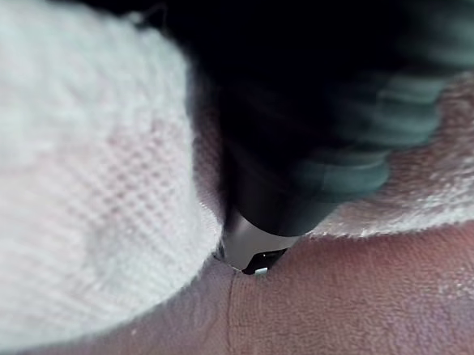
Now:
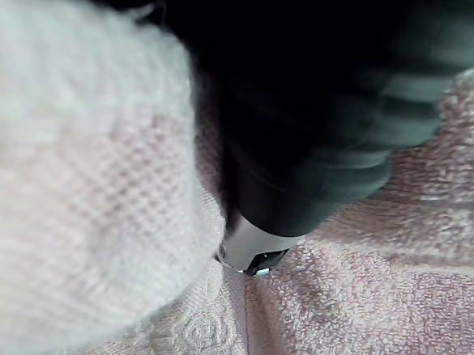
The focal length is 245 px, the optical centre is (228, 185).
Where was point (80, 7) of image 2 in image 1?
moved
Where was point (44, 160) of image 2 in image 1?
moved
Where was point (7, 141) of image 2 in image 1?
moved
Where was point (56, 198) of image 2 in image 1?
moved
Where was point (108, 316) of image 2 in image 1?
on the gripper
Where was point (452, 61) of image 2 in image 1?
on the gripper
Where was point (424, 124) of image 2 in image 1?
on the gripper
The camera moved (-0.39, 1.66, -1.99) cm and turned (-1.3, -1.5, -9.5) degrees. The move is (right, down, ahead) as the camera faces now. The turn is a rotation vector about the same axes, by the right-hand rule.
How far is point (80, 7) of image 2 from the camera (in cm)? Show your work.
Match in image 1: it moved, so can't triangulate
Estimated depth ≈ 5.0 cm
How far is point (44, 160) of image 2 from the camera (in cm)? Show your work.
Match in image 1: it moved, so can't triangulate
Estimated depth ≈ 5.1 cm
